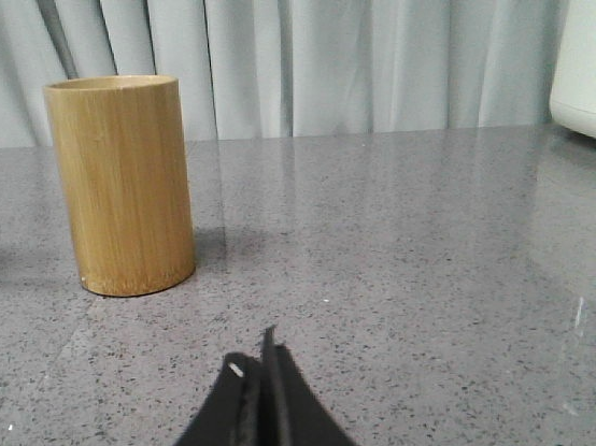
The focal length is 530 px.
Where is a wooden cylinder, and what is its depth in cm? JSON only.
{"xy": [116, 126], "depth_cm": 30.3}
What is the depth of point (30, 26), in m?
0.70
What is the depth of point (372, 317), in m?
0.30
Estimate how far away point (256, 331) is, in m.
0.30
